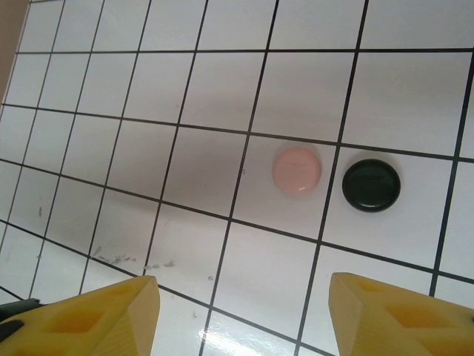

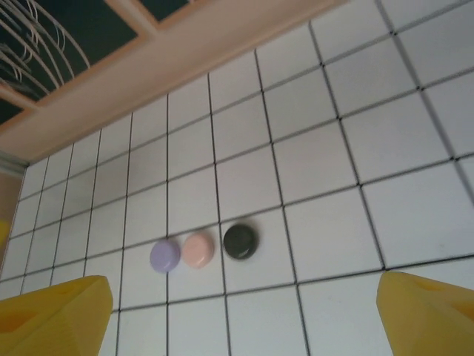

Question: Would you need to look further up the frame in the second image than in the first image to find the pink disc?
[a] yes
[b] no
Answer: b

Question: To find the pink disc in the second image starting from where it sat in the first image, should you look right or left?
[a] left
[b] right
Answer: a

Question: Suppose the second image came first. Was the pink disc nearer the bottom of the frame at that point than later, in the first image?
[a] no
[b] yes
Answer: b

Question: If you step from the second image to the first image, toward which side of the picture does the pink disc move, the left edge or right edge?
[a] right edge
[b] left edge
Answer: a

